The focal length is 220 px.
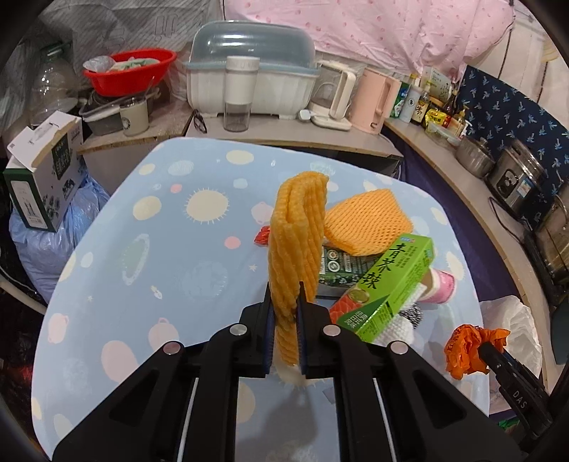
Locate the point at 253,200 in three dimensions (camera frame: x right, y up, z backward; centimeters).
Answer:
(-4.9, 4.6, -32.4)

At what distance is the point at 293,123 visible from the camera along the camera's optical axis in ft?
2.071

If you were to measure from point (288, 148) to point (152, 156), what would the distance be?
0.348m

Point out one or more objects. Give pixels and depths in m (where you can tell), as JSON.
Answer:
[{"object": "red basin", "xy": [130, 71]}, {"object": "folded orange foam net sleeve", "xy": [297, 242]}, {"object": "green box", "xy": [391, 284], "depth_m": 0.171}, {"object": "blue patterned table", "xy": [160, 231], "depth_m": 0.256}, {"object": "carton", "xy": [43, 171]}, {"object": "dish rack", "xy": [280, 89], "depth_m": 0.533}]

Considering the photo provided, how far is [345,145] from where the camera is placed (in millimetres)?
597

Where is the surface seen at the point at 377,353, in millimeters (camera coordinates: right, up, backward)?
(34, -45, -66)

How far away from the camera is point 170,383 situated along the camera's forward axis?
4.6 cm

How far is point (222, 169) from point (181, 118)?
0.355m

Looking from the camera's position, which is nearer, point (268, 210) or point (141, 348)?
point (141, 348)

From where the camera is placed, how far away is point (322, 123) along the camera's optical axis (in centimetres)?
64.0

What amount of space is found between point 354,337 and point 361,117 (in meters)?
0.805

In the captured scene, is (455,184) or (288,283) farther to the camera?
(455,184)

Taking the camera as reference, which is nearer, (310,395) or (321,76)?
(310,395)

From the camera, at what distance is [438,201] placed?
24.29 inches

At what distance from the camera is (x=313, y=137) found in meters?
0.587

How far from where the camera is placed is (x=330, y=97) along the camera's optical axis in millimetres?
644

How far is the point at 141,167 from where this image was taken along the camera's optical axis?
332 mm

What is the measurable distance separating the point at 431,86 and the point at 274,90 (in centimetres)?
89.7
